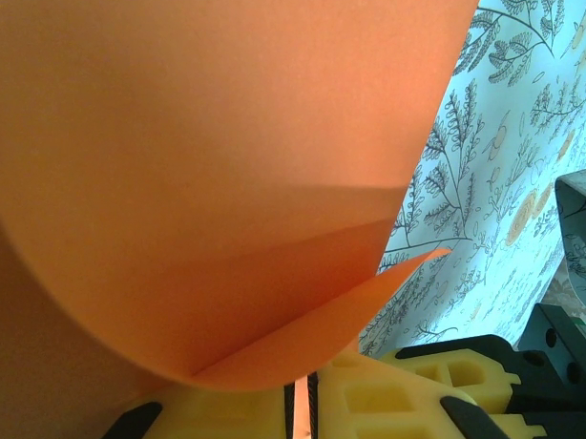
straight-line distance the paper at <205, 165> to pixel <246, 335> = 40mm
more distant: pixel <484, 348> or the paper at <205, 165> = pixel <484, 348>
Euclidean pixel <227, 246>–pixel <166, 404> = 29mm
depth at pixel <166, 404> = 63mm
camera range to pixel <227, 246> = 67mm
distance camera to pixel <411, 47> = 81mm
